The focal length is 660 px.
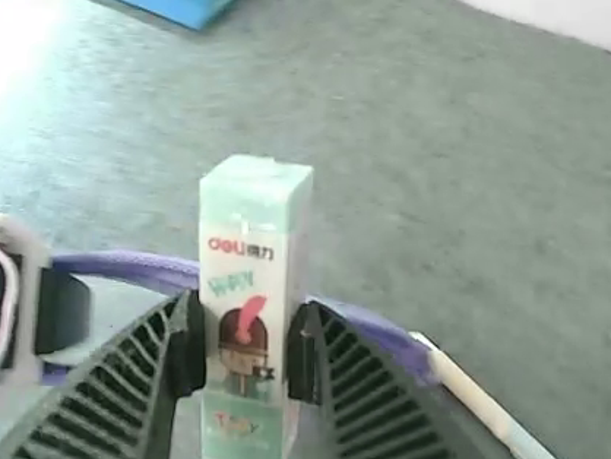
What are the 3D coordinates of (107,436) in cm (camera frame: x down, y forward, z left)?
(2.9, 9.2, 2.8)

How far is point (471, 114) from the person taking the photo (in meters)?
0.47

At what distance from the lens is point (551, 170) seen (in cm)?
43.2

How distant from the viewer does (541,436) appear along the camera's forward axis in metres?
0.34

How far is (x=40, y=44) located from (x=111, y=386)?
56.2 cm

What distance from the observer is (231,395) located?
0.13 meters

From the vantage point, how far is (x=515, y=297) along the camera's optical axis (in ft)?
1.26

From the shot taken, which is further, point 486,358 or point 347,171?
point 347,171

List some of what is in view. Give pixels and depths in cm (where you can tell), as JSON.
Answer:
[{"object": "eraser box", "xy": [255, 240], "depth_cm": 11.8}, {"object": "pouch", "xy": [123, 274]}, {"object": "white pen", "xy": [510, 421], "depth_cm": 34.0}]

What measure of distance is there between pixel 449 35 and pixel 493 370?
0.28 meters

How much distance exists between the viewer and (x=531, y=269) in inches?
15.48

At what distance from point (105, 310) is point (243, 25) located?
0.914 feet

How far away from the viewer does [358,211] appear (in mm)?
435

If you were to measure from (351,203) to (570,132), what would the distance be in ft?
0.51

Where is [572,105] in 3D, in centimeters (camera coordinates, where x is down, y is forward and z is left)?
(-8.6, 46.0, -18.4)

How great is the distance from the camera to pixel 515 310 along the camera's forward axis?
380 mm

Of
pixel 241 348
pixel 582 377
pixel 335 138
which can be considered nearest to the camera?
pixel 241 348

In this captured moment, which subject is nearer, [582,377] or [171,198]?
[582,377]
